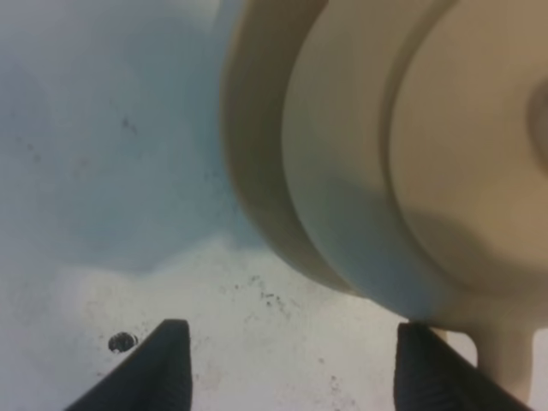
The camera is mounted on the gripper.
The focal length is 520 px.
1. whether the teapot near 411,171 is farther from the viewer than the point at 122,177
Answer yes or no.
No
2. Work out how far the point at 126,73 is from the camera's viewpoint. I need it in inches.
5.8
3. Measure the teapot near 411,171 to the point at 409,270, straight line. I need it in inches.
0.8
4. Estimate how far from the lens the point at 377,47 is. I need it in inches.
3.7
